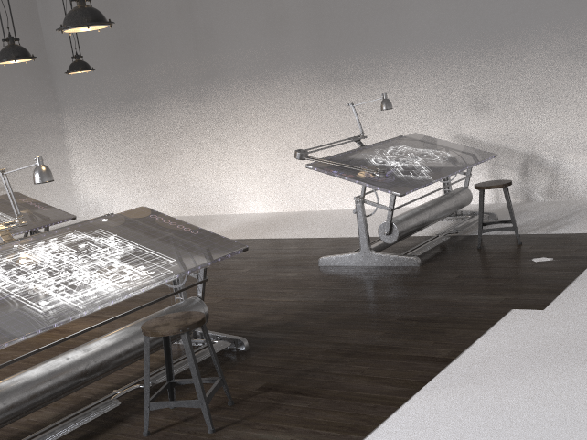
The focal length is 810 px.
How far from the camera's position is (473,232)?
24.5ft

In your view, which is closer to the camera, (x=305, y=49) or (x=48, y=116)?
(x=305, y=49)

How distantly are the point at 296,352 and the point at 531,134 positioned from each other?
15.3 ft

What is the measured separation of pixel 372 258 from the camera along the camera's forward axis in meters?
6.73

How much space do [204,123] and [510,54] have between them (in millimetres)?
4329

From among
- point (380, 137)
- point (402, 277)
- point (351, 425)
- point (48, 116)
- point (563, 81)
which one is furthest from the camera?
point (48, 116)

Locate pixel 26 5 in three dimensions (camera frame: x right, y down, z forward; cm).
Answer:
(-396, -319, 1216)

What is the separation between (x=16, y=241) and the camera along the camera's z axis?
4711 mm

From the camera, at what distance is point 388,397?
13.0 ft

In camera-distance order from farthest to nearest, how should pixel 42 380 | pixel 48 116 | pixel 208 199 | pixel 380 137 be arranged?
pixel 48 116
pixel 208 199
pixel 380 137
pixel 42 380

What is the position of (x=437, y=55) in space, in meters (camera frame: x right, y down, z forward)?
(1.57, -1.80, 8.82)

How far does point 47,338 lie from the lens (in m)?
6.05

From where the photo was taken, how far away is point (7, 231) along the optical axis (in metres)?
4.75

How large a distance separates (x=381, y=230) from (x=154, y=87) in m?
5.63

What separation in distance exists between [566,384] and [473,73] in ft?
17.8

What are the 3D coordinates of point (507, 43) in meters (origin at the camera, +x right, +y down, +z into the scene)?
(2.22, -1.83, 8.35)

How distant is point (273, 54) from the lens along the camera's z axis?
1005 centimetres

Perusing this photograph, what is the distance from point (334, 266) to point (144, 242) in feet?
7.86

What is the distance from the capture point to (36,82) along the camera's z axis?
12.2 m

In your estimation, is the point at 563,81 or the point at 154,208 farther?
the point at 154,208

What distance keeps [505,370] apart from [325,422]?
3.22ft

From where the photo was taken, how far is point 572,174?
8260mm
